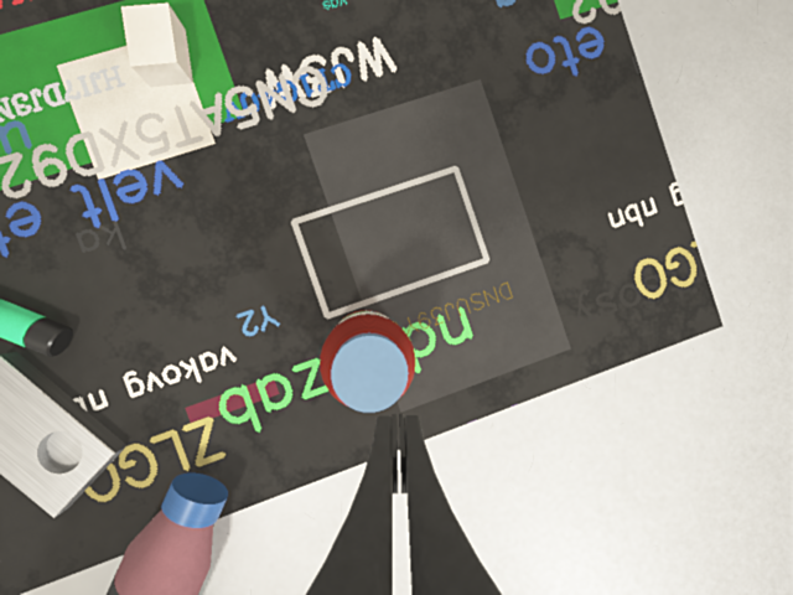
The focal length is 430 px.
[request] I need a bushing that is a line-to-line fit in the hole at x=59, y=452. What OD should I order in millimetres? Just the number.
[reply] 24
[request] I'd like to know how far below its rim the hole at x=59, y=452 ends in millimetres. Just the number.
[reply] 7
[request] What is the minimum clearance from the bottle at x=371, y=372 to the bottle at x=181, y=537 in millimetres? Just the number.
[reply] 88
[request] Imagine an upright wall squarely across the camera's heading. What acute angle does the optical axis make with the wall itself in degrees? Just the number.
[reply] 5
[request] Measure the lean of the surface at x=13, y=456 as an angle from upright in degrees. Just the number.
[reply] 90
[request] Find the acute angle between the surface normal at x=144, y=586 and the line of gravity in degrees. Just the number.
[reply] 6
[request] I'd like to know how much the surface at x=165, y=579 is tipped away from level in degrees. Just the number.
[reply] 24
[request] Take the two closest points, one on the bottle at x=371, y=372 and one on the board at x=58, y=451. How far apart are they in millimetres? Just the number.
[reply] 128
